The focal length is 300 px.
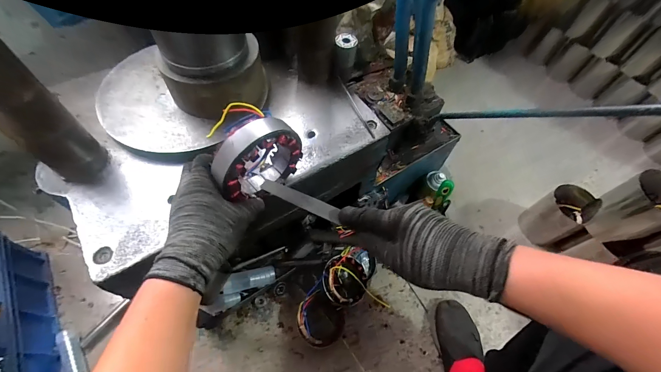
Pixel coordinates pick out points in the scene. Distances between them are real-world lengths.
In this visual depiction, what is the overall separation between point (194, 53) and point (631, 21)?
1.46 metres

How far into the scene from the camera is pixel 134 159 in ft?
1.48

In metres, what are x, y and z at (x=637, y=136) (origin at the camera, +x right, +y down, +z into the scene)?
(1.173, -0.191, 1.158)

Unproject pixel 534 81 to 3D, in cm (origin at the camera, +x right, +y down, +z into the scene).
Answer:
(93.0, -47.6, 138.3)

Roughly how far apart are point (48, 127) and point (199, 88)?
0.587 feet

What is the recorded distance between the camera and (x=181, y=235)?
12.21 inches

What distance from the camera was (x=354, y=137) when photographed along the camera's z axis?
496mm

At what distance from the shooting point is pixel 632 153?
119.4 centimetres

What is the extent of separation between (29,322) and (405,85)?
94.5cm

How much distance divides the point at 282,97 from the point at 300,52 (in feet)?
0.27

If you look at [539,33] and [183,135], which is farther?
[539,33]

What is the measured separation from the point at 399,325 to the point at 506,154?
763mm

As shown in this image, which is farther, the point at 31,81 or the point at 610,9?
the point at 610,9

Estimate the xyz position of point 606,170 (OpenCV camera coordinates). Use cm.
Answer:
(100.0, -5.8, 109.7)

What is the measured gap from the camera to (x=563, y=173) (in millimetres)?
1060

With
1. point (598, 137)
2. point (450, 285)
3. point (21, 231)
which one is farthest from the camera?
point (598, 137)

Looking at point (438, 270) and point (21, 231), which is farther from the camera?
point (21, 231)

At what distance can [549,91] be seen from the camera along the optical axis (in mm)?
1359

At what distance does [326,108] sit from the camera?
0.54 meters

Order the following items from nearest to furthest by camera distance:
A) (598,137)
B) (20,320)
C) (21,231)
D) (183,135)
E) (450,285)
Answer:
1. (450,285)
2. (183,135)
3. (20,320)
4. (21,231)
5. (598,137)

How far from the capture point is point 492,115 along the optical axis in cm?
48.8

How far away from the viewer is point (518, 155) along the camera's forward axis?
1111 millimetres

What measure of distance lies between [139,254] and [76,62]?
78.1 centimetres
